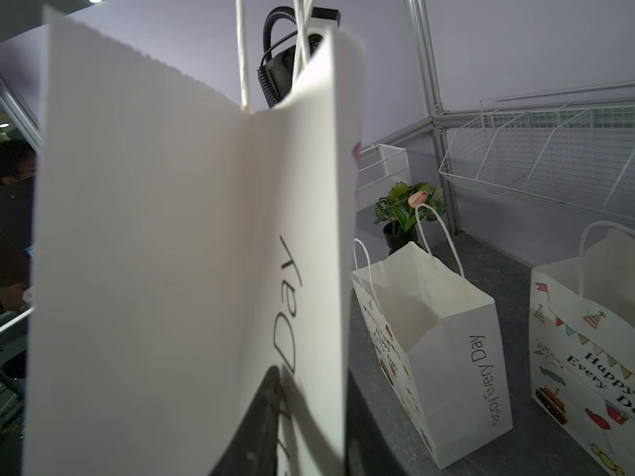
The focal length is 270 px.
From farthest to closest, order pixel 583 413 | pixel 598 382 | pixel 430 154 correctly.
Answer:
pixel 430 154
pixel 583 413
pixel 598 382

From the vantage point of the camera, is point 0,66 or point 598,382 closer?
point 598,382

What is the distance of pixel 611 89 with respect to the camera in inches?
17.35

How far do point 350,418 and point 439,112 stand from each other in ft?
3.008

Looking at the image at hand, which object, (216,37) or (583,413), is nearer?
(583,413)

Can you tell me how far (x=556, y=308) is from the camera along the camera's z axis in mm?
373

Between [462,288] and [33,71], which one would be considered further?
[33,71]

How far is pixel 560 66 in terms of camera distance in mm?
492

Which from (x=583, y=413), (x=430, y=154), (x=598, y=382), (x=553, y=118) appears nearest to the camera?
(x=598, y=382)

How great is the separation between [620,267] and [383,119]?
612mm

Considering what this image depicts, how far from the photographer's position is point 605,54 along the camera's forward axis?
432 mm

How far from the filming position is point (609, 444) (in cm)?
38.4

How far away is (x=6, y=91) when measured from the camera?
0.569 meters

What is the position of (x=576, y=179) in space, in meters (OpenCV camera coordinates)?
(0.505, -0.107, 0.543)

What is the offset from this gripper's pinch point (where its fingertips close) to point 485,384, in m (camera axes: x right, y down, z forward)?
(0.251, 0.153, 0.316)

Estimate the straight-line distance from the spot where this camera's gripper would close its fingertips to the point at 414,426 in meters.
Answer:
0.553

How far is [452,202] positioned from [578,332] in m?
0.651

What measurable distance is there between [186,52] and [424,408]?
2.805 feet

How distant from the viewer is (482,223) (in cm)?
85.8

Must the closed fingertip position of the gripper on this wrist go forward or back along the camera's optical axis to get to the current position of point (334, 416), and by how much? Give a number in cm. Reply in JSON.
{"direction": "back", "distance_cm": 2.7}

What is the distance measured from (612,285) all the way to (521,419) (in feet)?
0.839

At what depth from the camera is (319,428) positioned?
7.5 cm

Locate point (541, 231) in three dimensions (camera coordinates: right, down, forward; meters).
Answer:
(0.541, -0.017, 0.673)

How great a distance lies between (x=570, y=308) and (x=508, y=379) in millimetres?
261

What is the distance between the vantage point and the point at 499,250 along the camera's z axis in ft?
2.722

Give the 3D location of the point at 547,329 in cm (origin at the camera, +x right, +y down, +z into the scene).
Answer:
(32.7, 12.1, 39.8)

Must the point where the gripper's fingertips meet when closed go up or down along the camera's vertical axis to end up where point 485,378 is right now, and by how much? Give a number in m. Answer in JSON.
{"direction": "down", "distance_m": 0.144}
